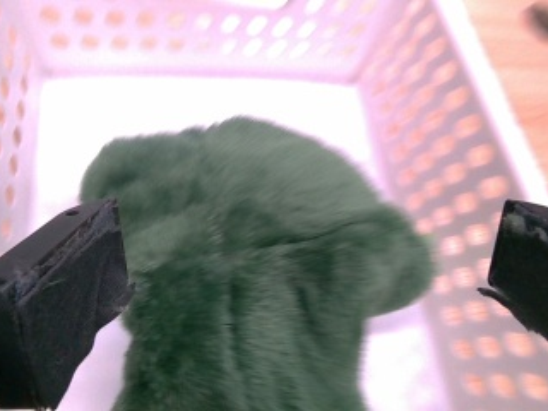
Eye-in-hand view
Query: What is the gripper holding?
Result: The gripper isn't holding anything; its fingers are open.
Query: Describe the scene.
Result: A fuzzy green item lies in a pale pinkish-white plastic basket with holes in its sides. Two dark gripper fingers show at the left and right edges. A light wood-like surface is visible outside the basket at the upper right.
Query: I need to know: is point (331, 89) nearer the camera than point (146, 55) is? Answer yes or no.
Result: no
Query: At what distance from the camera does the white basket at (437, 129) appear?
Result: The distance between the lens and the white basket at (437, 129) is 18.1 cm.
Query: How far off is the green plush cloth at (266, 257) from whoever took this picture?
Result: From the lens, the green plush cloth at (266, 257) is about 12.1 cm away.
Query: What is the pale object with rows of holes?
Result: It is a plastic basket.
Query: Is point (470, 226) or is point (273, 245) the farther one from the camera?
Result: Between point (273, 245) and point (470, 226), the one that lies farther from the camera is point (470, 226).
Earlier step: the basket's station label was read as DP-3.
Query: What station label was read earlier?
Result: The station label was DP-3.
